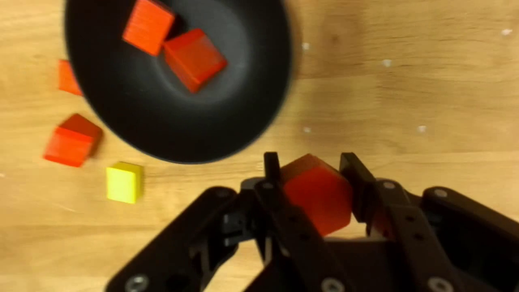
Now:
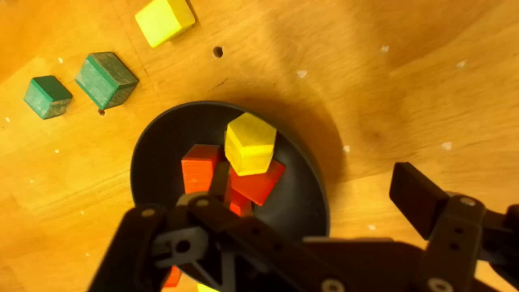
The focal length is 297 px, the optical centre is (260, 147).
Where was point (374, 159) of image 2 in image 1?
[326, 63]
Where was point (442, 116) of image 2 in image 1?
[390, 34]
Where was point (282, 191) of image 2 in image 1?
[232, 77]
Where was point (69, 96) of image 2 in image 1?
out of view
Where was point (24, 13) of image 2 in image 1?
out of view
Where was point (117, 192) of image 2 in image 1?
[22, 43]
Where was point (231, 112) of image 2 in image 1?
out of view
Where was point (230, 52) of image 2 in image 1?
out of view
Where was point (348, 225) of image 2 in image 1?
[284, 125]
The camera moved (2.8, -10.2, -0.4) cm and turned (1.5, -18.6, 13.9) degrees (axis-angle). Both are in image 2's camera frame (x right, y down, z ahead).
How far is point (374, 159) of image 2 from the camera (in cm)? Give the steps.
In image 1: (326, 63)
Lens distortion: small
With the camera's turn undone = (326, 63) rotated by (-1.5, 18.6, -13.9) degrees = (412, 34)
Disparity in y = 34 - 159 = -125 px
Pixels from centre = 34 - 147 = -113 px
Depth = (focal length × move down - pixels from centre × move ahead) / disparity = (297 × (-10.2) - (-113) × (-0.4)) / (-125) = (-3029.4 - 45.2) / (-125) = -3074.6 / (-125) = 24.6 cm
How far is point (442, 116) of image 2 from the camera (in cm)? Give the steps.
In image 1: (390, 34)
Lens distortion: small
With the camera's turn undone = (390, 34) rotated by (-1.5, 18.6, -13.9) degrees = (485, -26)
Disparity in y = -26 - 116 = -142 px
Pixels from centre = -26 - 147 = -173 px
Depth = (focal length × move down - pixels from centre × move ahead) / disparity = (297 × (-10.2) - (-173) × (-0.4)) / (-142) = (-3029.4 - 69.2) / (-142) = -3098.6 / (-142) = 21.8 cm
